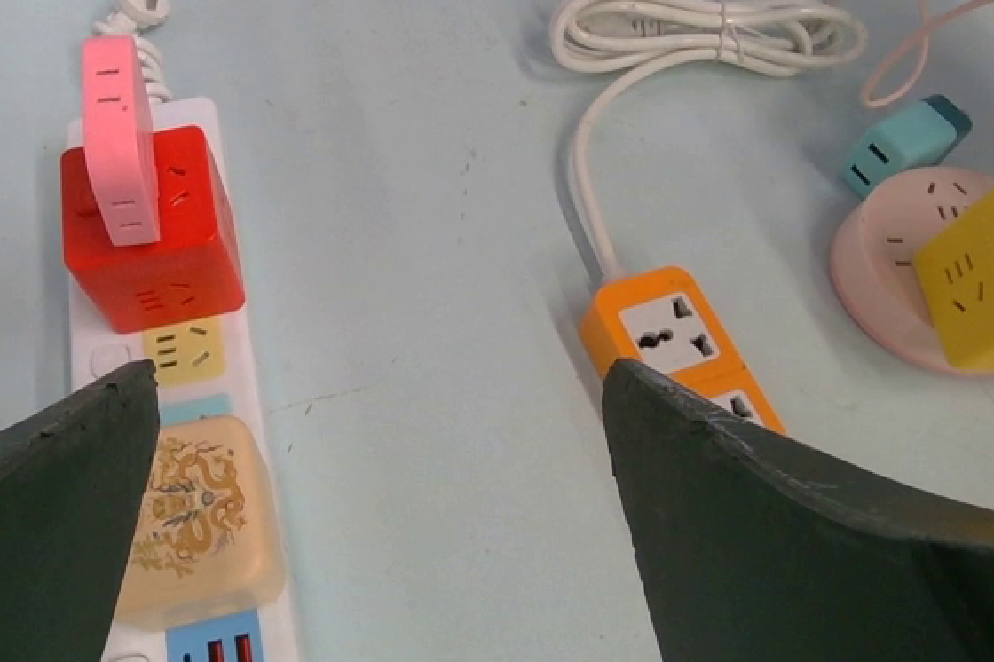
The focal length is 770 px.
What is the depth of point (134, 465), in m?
0.135
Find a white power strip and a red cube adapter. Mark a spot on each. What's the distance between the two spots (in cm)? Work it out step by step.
White power strip: pixel (277, 613), depth ~ 28.0 cm
Red cube adapter: pixel (153, 231), depth ~ 27.3 cm
Difference in the image plane ~ 14.6 cm
Depth difference = 28.0 - 27.3 = 0.7 cm
Distance = sqrt(difference in the image plane**2 + depth difference**2) = sqrt(14.6**2 + 0.7**2) = 14.6 cm
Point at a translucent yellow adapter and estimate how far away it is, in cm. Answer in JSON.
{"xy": [194, 524], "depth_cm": 23.8}
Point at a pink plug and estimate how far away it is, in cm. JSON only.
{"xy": [119, 160], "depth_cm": 24.3}
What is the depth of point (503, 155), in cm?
41.7
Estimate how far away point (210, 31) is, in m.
0.467
